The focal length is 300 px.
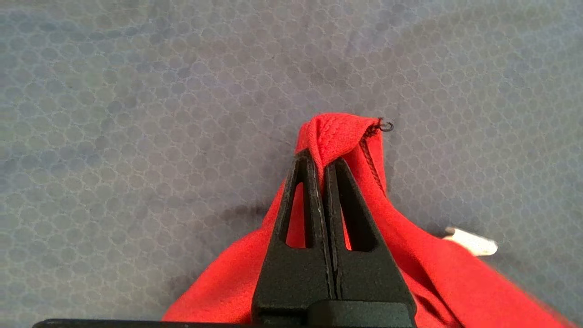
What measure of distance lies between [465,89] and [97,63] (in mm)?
190

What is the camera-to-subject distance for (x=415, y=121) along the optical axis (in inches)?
6.30

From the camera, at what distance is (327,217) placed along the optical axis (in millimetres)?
94

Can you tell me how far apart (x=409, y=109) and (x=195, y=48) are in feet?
0.379

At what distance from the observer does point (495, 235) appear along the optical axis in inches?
6.45

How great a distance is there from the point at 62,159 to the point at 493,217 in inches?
8.78

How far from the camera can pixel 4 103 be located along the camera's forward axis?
0.422ft

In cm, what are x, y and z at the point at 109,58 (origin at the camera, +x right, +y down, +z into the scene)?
(-8.6, -5.2, 13.7)

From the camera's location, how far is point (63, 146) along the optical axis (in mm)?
135

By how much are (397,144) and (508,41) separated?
0.090m

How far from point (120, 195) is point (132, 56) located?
0.219 feet

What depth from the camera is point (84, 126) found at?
0.136 meters

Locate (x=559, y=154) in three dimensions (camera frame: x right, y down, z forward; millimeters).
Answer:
(158, -9, 172)

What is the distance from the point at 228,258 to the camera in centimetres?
12.4

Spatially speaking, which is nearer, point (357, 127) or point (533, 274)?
point (357, 127)

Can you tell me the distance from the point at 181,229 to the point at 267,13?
0.116 m

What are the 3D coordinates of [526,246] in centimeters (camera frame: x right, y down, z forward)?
(13.4, 4.4, 16.7)

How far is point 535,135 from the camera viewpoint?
0.170 m

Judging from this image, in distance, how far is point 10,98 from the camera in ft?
0.424
